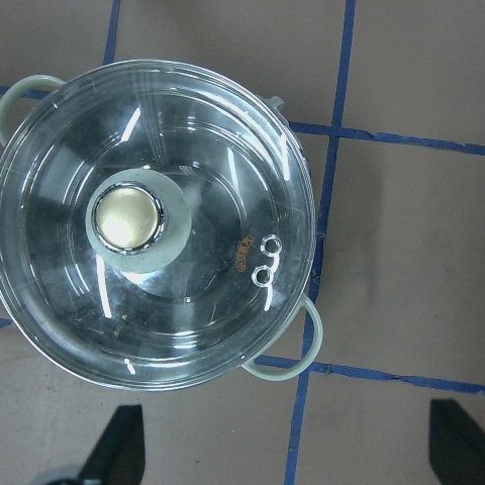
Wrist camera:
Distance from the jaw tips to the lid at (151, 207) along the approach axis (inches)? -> 5.1
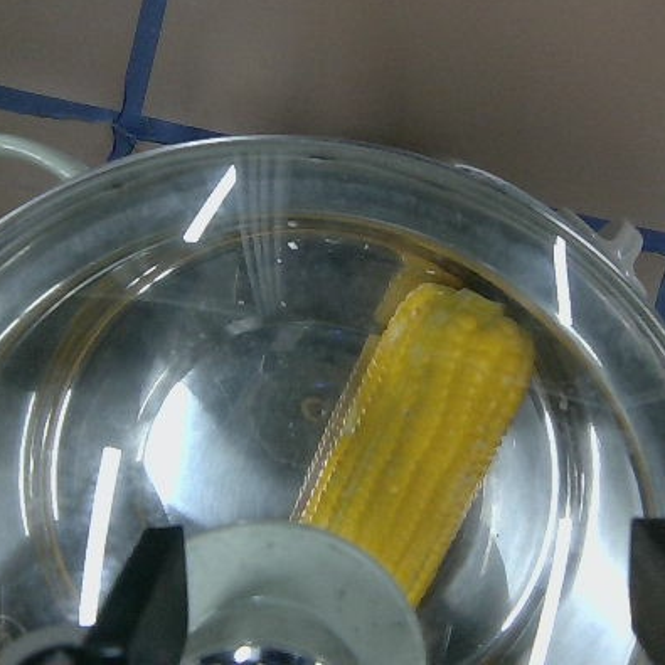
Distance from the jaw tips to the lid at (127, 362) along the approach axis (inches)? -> 5.1
